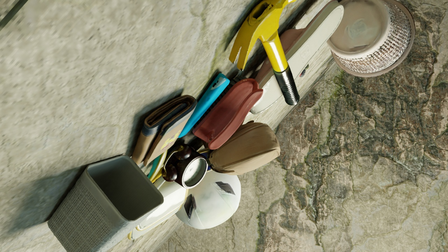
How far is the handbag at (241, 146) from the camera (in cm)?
70.5
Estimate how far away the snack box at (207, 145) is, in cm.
71.3
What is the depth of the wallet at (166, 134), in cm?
46.9
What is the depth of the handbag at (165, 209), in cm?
71.9
